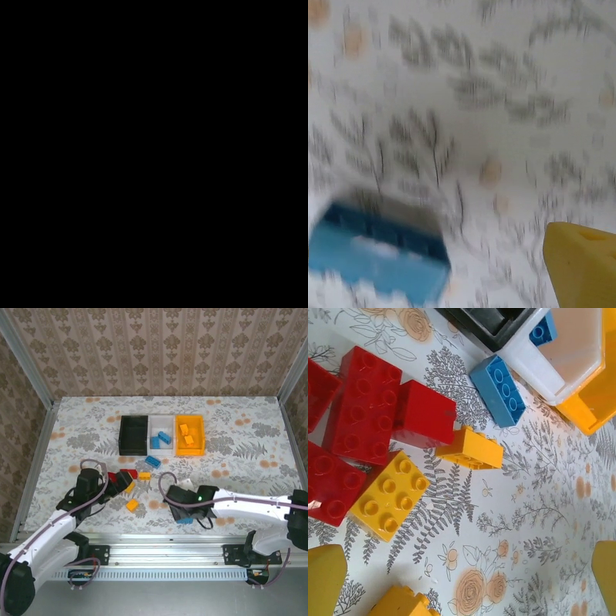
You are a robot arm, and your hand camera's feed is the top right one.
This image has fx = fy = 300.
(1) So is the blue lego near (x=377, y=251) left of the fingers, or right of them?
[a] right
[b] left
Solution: [b] left
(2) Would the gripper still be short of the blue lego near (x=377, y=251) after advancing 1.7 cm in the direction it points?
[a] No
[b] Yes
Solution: [b] Yes
